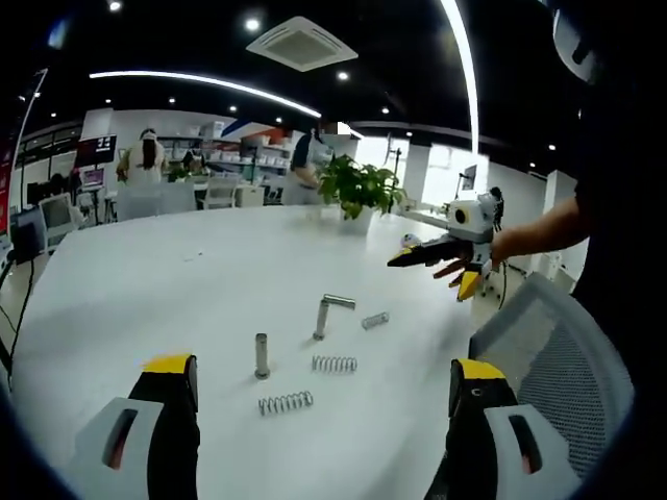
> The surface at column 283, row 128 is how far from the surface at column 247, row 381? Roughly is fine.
Approximately 6.05 metres.
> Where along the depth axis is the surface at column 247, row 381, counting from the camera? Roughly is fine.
0.19 metres.
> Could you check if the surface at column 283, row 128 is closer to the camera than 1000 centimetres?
yes
